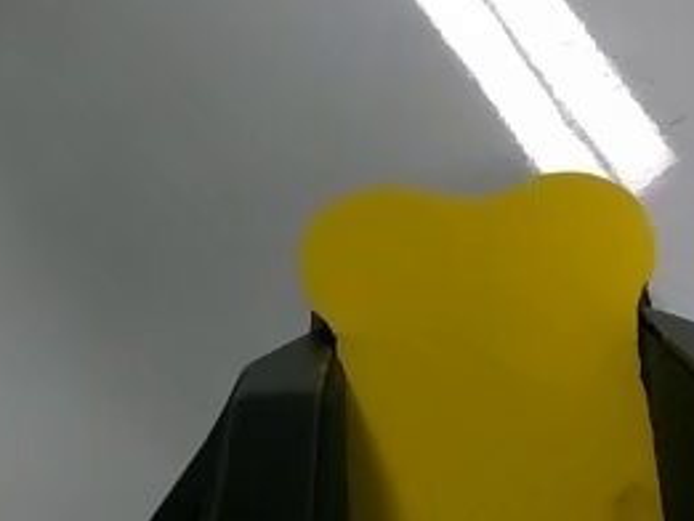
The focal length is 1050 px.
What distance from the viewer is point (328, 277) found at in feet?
0.313

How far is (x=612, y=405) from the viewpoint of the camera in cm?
9.2

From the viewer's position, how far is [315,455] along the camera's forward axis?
76 mm

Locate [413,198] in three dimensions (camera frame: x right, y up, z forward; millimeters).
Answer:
(6, 6, 99)

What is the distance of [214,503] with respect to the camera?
0.071m

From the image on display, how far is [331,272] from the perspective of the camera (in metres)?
0.096

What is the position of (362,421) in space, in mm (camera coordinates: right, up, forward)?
(1, -14, 92)

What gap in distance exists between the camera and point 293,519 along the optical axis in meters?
0.070

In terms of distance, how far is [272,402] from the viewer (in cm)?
8.1

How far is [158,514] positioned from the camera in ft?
0.236

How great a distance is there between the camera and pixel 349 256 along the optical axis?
9.6cm

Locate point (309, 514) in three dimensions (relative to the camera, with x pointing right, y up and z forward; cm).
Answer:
(-0.2, -1.7, 7.0)
